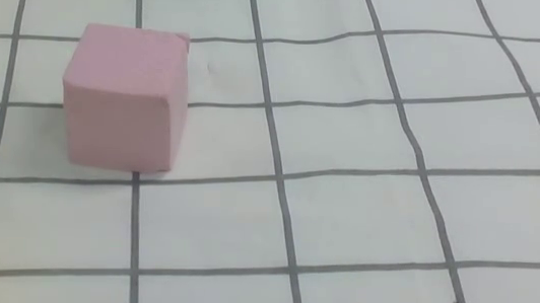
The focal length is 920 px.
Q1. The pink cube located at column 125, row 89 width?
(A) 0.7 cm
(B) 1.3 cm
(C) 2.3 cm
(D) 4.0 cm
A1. D

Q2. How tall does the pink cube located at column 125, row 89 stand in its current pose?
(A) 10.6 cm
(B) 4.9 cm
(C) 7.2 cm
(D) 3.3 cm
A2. D

